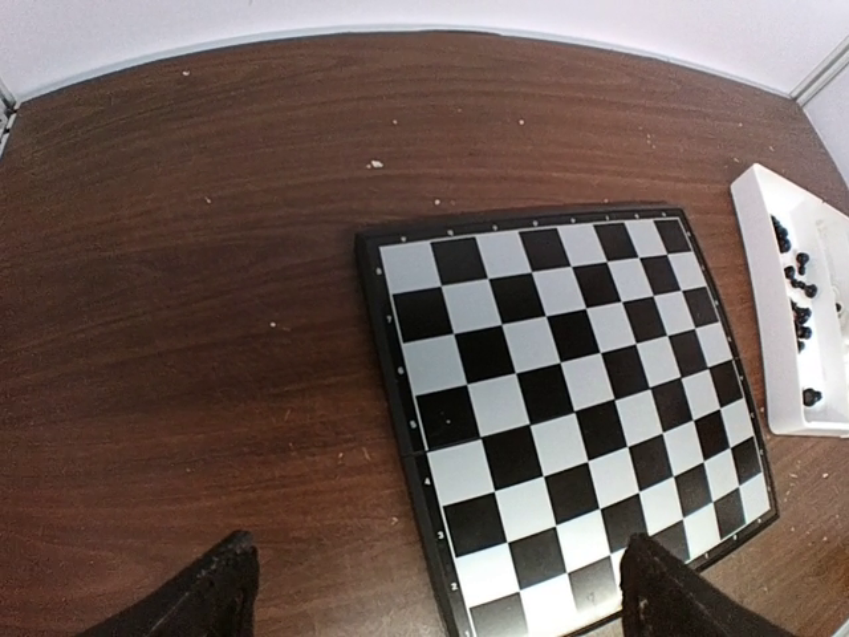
L/R of the board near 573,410 w.r.t. gripper = right
L/R of the black pawn near 812,397 w.r.t. gripper = right
approach-axis distance from the jaw tips to the black pawn near 812,397 (centimeters) = 20.2
the board along-axis offset from the jaw tips (centimeters) = 16.1
